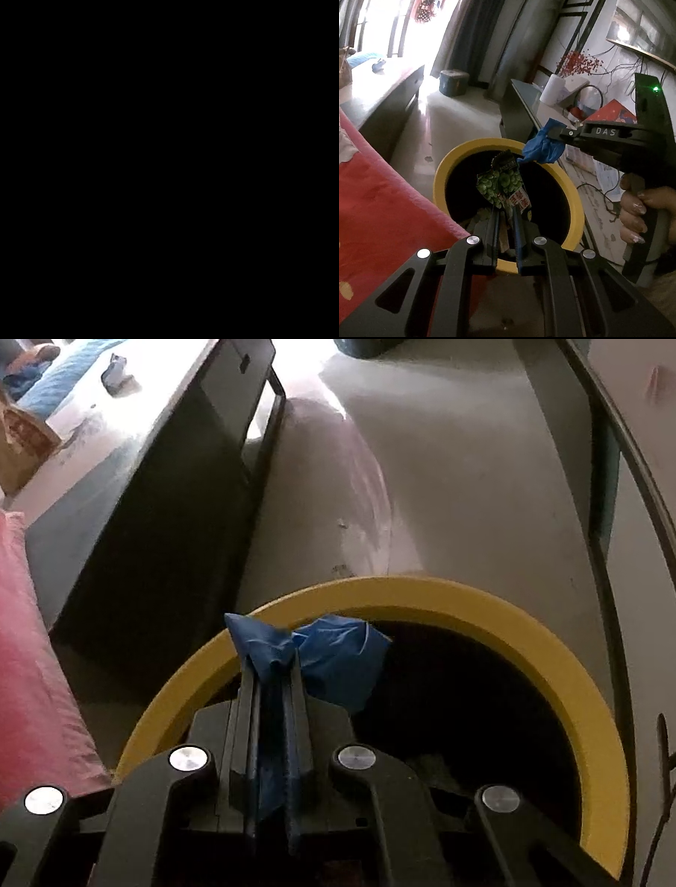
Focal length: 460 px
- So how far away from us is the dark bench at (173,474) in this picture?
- 0.783 m
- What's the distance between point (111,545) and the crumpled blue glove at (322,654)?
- 0.590 m
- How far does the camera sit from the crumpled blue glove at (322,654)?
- 0.138 m
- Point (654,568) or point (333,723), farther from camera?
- point (654,568)
